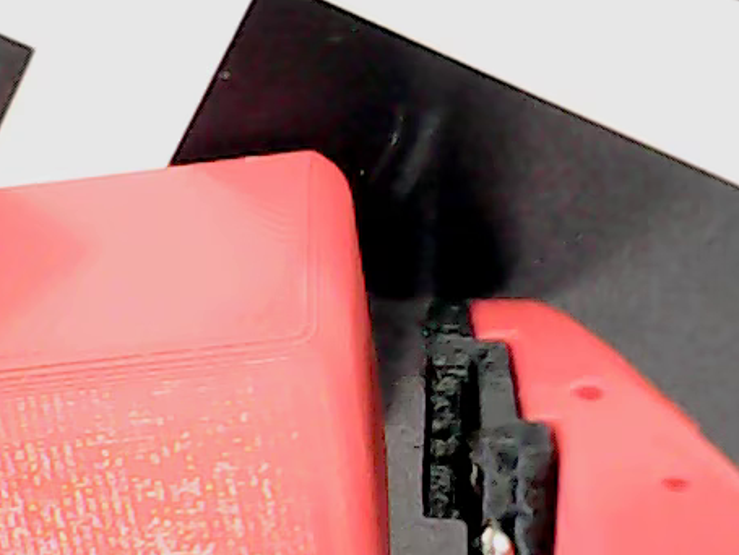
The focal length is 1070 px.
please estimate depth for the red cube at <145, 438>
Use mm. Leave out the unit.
66
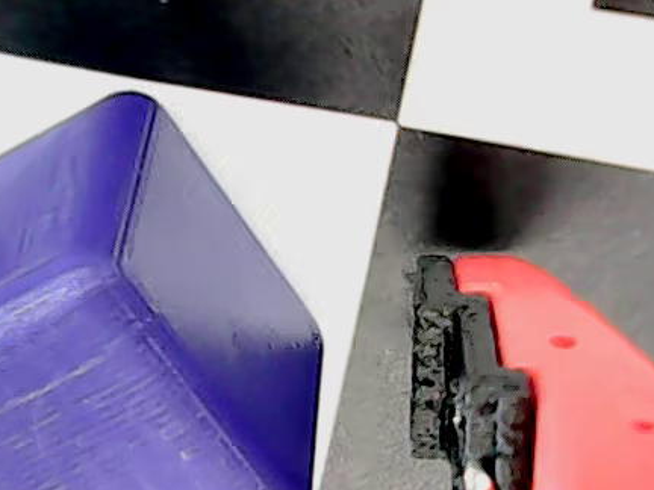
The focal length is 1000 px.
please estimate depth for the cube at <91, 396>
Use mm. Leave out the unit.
75
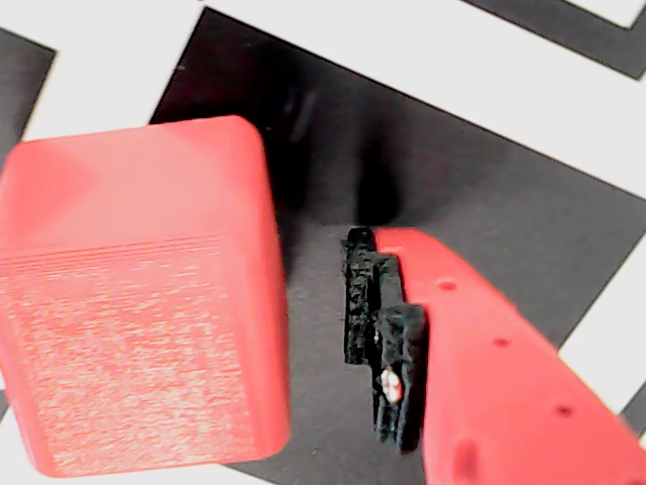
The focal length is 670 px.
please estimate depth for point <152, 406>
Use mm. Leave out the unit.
72
